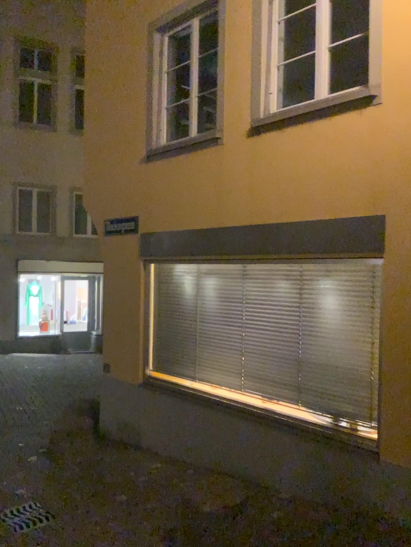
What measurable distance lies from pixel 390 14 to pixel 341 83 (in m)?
0.61

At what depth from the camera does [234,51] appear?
194 inches

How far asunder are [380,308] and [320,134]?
152 cm

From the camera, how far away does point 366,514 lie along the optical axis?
377 cm

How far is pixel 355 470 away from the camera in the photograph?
3925mm

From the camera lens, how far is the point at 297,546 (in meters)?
3.43

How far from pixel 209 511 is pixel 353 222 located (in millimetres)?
2386

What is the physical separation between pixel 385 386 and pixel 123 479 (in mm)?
2652

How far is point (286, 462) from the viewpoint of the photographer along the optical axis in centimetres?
438

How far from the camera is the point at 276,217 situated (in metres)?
4.50

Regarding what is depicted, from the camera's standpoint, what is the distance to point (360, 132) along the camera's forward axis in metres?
3.89

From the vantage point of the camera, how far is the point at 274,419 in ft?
14.9

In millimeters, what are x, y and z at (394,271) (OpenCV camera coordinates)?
(1397, -18, 3680)

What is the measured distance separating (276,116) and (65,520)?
12.7ft

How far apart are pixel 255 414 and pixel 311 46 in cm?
343

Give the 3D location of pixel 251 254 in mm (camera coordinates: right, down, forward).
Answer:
(437, -179, 4760)

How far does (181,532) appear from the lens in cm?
369

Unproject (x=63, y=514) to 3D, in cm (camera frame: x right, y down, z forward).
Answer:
(-118, 200, 410)
